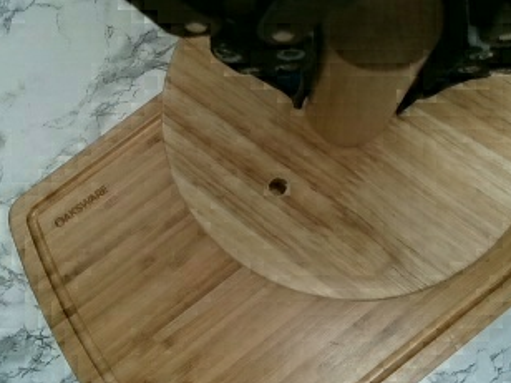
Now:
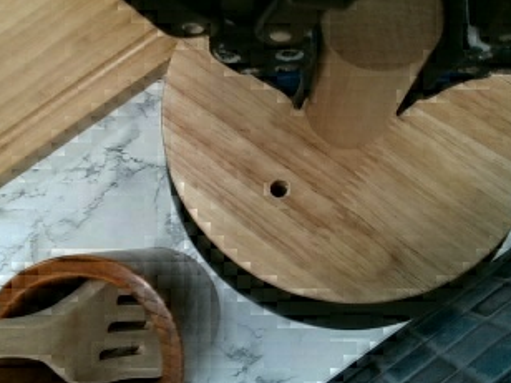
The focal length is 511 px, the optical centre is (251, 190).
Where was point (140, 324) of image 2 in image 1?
out of view
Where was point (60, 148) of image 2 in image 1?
out of view
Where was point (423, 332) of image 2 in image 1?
out of view
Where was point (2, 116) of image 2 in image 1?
out of view
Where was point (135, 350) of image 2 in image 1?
out of view
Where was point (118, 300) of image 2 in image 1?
out of view
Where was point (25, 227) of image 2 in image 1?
out of view
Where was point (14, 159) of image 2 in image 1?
out of view
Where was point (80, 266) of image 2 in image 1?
out of view
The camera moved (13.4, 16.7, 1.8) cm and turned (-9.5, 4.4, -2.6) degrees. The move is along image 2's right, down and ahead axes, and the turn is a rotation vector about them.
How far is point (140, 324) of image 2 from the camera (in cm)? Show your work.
In image 1: out of view, so can't triangulate
Depth by eye ≈ 31.2 cm
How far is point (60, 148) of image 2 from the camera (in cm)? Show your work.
In image 1: out of view, so can't triangulate
Depth by eye ≈ 37.2 cm
